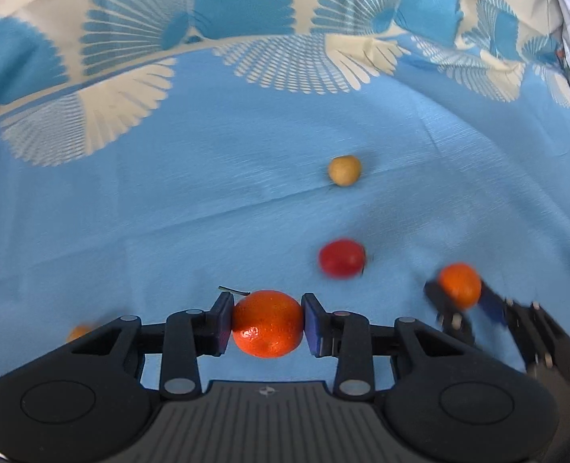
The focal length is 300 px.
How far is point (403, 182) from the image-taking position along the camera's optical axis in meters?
0.25

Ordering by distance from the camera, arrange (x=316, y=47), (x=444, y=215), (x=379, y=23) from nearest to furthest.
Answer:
(x=444, y=215) < (x=316, y=47) < (x=379, y=23)

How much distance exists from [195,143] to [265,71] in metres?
0.12

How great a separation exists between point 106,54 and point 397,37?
384mm

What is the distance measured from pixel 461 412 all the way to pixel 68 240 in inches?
10.91

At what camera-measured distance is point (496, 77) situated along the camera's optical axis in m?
0.35

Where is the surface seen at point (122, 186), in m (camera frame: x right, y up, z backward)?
(-0.142, 0.040, -0.232)

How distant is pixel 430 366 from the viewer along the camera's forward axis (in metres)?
0.07

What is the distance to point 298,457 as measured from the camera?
0.140ft

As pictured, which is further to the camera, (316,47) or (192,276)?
(316,47)

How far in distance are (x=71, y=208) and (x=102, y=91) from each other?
0.14 m

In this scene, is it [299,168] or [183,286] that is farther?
[299,168]

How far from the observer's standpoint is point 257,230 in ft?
0.74

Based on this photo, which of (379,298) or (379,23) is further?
(379,23)

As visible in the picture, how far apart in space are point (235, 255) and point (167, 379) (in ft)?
0.51

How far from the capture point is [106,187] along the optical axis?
231 millimetres

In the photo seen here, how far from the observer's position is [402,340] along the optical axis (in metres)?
0.08

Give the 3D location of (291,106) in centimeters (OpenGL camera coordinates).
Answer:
(0.7, 12.3, -27.7)

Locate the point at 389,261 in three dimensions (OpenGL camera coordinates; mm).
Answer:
(81, -23, -220)

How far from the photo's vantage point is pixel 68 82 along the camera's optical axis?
0.26 metres

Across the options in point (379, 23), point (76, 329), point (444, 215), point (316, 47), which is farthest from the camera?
point (379, 23)

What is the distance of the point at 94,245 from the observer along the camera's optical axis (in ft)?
0.69

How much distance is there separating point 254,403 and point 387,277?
179 millimetres
